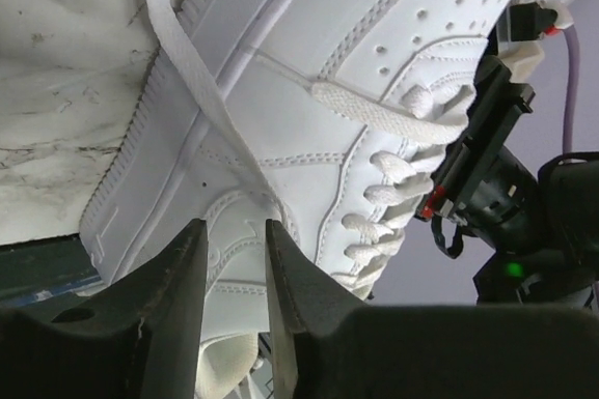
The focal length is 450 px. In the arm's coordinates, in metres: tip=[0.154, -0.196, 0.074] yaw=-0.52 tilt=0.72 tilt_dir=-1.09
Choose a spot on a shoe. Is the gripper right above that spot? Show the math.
Shoe: at (390, 1)
Where the gripper would land: (175, 142)
Gap right in the image ~ 0.064 m
Gap up in the image ~ 0.048 m
Image right, in the arm's axes = (cos(yaw), sin(yaw)) = (cos(-0.52), sin(-0.52)) = (0.868, -0.497)
Image up, in the arm's axes = (-sin(yaw), cos(yaw)) = (0.497, 0.868)
Move = gap right * image right + gap up * image up = 0.064 * (0.868, -0.497) + 0.048 * (0.497, 0.868) = (0.079, 0.010) m
New position = tip + move = (0.154, -0.196) + (0.079, 0.010) = (0.233, -0.186) m
Distance to move = sqrt(0.079**2 + 0.010**2) = 0.080 m
Lined up (within 0.02 m)? 0.080 >= 0.02, so no
